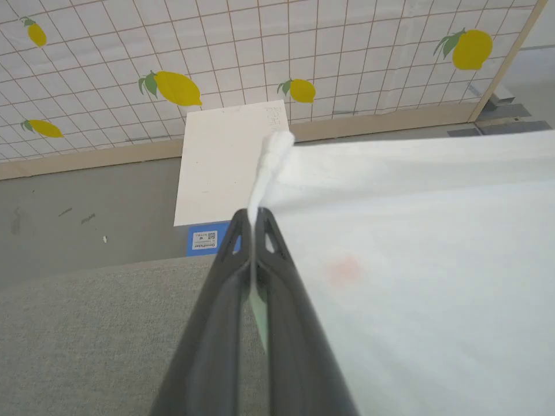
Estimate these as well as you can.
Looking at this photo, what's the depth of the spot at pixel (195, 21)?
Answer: approximately 0.463 metres
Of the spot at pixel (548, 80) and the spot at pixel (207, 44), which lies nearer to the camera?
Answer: the spot at pixel (207, 44)
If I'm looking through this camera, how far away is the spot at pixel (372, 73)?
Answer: approximately 0.602 metres
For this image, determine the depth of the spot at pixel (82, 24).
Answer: approximately 0.432 metres
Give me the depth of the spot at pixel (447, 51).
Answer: approximately 0.581 metres
